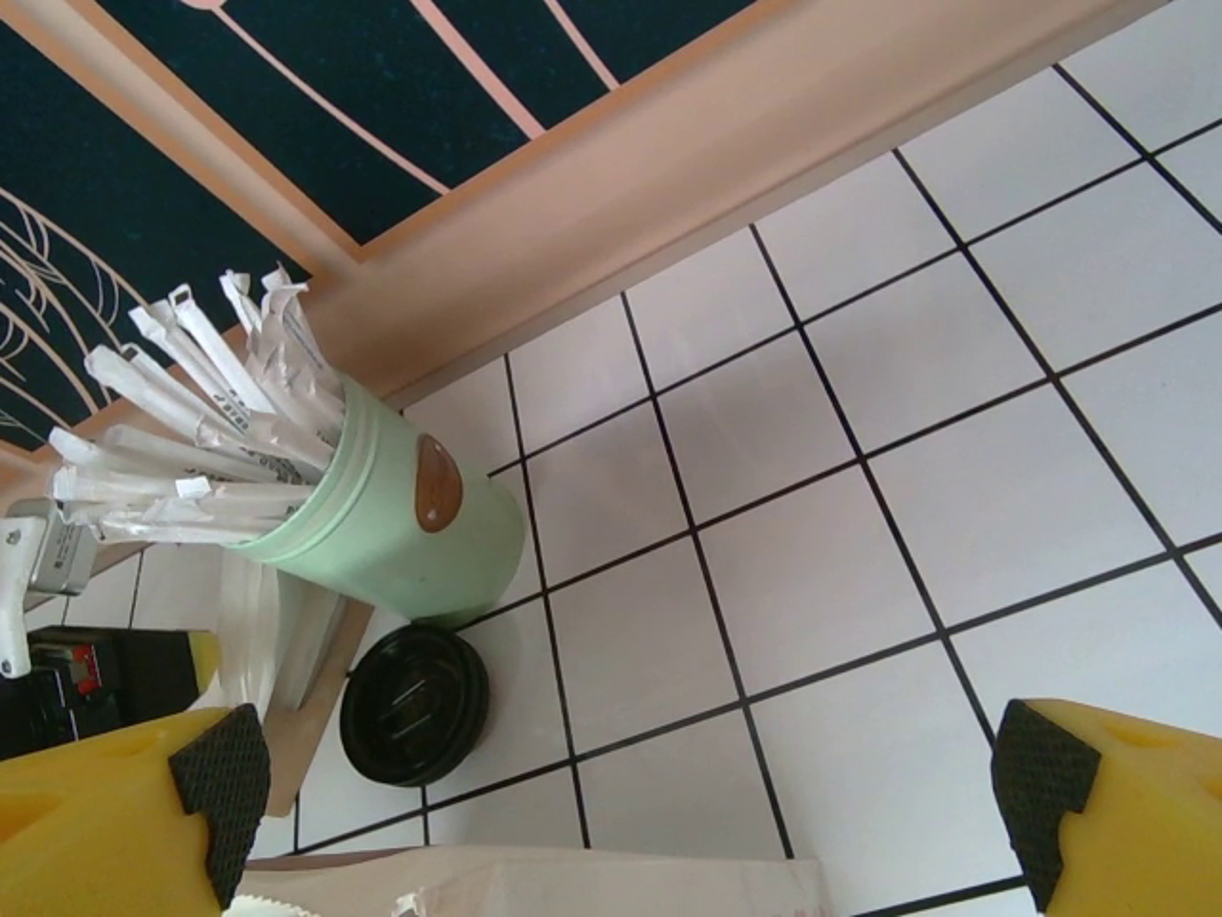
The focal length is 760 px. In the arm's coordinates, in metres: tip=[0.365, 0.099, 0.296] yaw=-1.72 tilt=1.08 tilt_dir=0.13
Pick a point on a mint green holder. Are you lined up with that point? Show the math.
Mint green holder: at (382, 516)
Where the gripper would land if it went straight down: (942, 868)
Offset right in the image ≈ -0.218 m
Offset up in the image ≈ 0.161 m
Image right, in the arm's axes = (cos(yaw), sin(yaw)) = (cos(-1.72), sin(-1.72)) = (-0.149, -0.989)
Image up, in the arm's axes = (-sin(yaw), cos(yaw)) = (0.989, -0.149)
Move = offset right × image right + offset up × image up = -0.218 × (-0.149, -0.989) + 0.161 × (0.989, -0.149) = (0.192, 0.192) m
New position = tip + move = (0.365, 0.099) + (0.192, 0.192) = (0.557, 0.291) m
Distance to move = √(0.192² + 0.192²) = 0.272 m
Lined up (within 0.02 m)? 0.272 ≥ 0.02, so no
